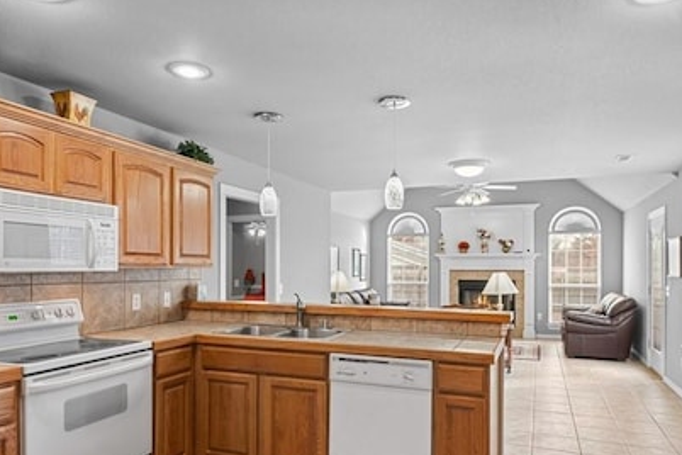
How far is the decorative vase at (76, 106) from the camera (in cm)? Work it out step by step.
Edge pixels: (50, 94), (95, 109)
True size ≈ 26.4 cm
Size in the image = √((95 - 50)² + (109 - 94)²) = 47 px
Focal length ≈ 520 px
Depth = focal length · true size / size in the image = 520 · 26.4 / 47 = 292.1 cm
